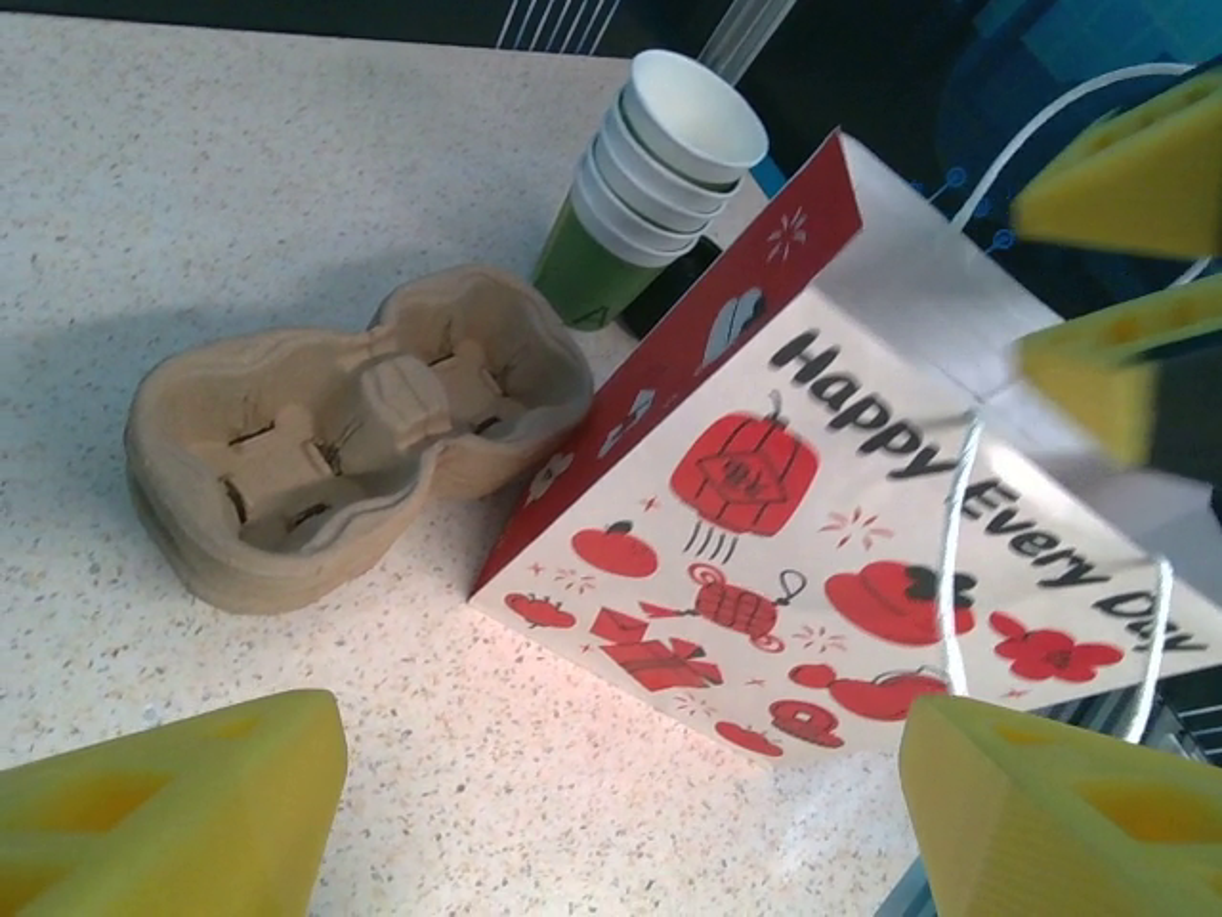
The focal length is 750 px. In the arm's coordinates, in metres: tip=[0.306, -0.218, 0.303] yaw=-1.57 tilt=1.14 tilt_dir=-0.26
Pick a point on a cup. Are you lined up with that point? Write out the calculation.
Cup: pixel (684, 113)
Spot straight below the gripper: (279, 884)
Gap right in the image ≈ 0.092 m
Gap up in the image ≈ 0.363 m
Image right, in the arm's axes = (cos(yaw), sin(yaw)) = (cos(-1.57), sin(-1.57)) = (0.001, -1.000)
Image up, in the arm's axes = (-sin(yaw), cos(yaw)) = (1.000, 0.001)
Move = gap right × image right + gap up × image up = 0.092 × (0.001, -1.000) + 0.363 × (1.000, 0.001) = (0.363, -0.092) m
Goal = tip + move = (0.306, -0.218) + (0.363, -0.092) = (0.669, -0.310) m
Length of the move = √(0.363² + (-0.092)²) = 0.374 m
Lined up (within 0.02 m)? 0.374 ≥ 0.02, so no
